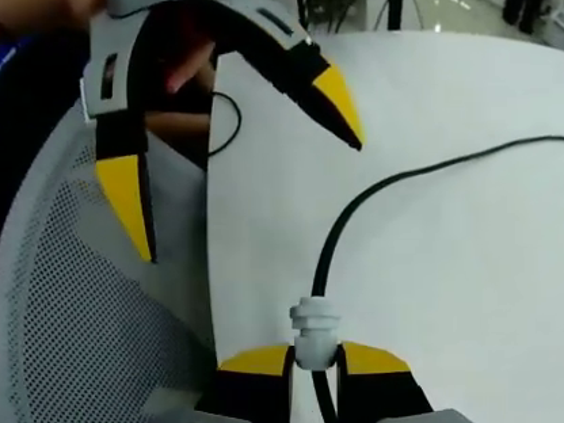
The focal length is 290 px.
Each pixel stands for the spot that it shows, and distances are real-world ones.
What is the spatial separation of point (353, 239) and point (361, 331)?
0.276 ft

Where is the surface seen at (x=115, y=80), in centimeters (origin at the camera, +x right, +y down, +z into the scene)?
(-7.8, -5.9, 10.7)

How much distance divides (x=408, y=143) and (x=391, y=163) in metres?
0.041

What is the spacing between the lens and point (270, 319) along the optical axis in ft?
0.757

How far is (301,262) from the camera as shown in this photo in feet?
0.829

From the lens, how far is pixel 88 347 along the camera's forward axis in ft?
0.568

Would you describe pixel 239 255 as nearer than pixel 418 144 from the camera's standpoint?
Yes

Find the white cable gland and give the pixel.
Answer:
(316,336)

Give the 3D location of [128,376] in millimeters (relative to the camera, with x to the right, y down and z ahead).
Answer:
(-132, 138, 187)

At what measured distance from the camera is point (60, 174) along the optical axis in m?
0.186

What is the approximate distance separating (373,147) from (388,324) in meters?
0.193

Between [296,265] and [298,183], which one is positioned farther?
[298,183]

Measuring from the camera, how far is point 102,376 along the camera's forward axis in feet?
0.557

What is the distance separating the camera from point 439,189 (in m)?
0.267

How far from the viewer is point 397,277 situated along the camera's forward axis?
0.758 ft

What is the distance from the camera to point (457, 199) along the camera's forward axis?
0.845 ft

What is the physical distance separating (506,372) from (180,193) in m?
0.369

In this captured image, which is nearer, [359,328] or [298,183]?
[359,328]
